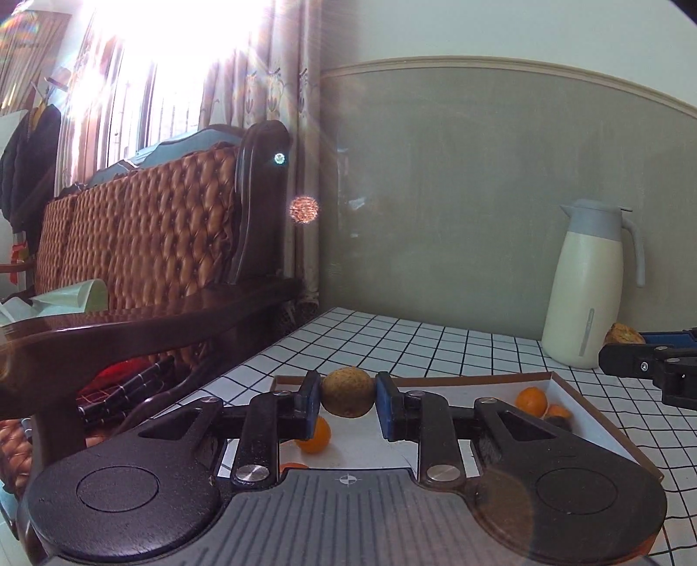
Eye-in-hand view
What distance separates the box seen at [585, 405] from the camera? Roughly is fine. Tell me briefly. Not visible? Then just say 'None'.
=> Roughly 27 cm from the viewpoint.
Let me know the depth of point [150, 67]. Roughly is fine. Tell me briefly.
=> Approximately 98 cm.
